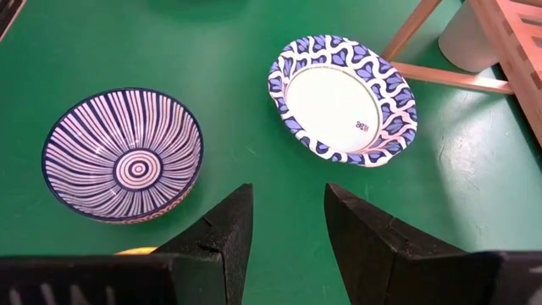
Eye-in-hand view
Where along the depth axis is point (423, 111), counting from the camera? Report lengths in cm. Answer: 39.1 cm
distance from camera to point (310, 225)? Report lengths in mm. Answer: 284 mm
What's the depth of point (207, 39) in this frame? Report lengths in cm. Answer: 36.5 cm
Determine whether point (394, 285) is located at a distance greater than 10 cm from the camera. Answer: no
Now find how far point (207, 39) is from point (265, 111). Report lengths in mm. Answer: 131 mm
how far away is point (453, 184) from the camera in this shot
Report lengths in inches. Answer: 13.6 in
